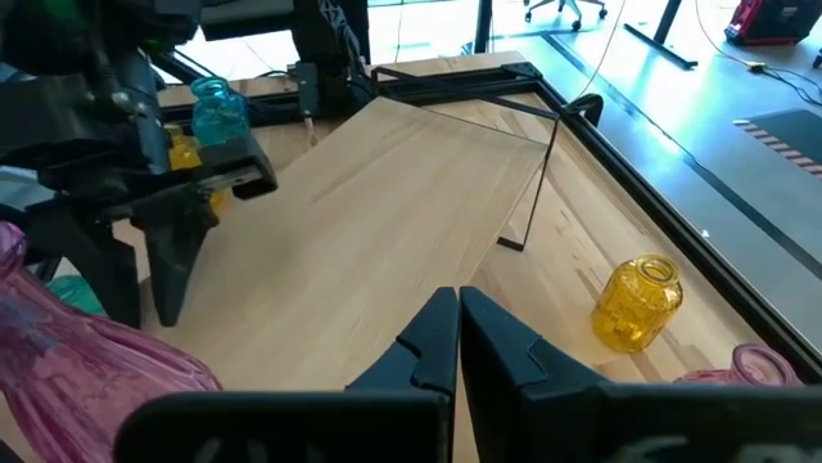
What's the real length of the yellow vase seen at x=640, y=297, longest dimension? Use cm. Just the number. -> 10.4
